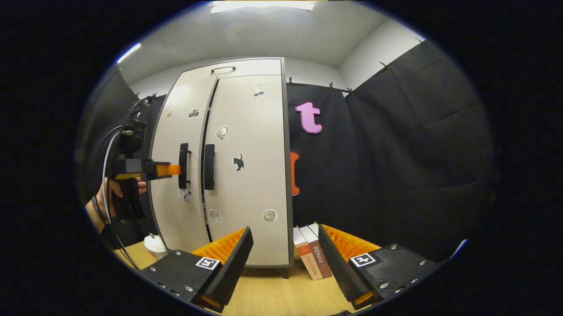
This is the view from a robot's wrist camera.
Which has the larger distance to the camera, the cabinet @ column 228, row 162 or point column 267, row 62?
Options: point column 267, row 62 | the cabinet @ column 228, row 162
point column 267, row 62

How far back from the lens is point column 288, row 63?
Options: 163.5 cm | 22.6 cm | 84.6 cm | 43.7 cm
163.5 cm

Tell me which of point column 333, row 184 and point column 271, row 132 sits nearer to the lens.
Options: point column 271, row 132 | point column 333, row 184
point column 271, row 132

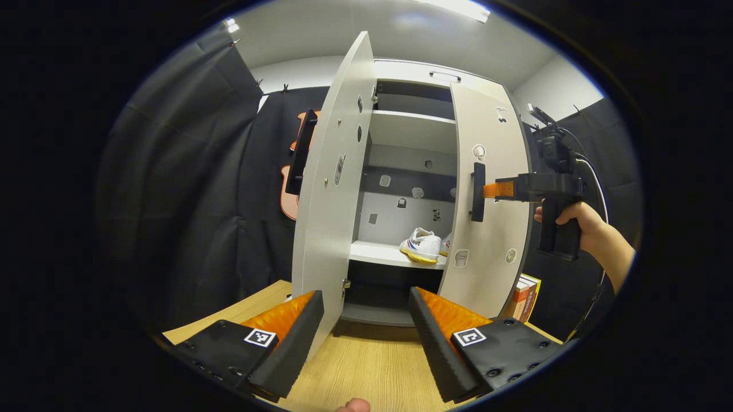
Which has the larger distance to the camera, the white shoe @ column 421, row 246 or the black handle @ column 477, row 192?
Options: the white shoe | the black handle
the white shoe

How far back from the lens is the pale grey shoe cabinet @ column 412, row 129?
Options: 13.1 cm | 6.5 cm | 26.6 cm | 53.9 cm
53.9 cm

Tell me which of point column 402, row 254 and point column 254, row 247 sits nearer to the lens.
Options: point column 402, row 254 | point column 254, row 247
point column 402, row 254

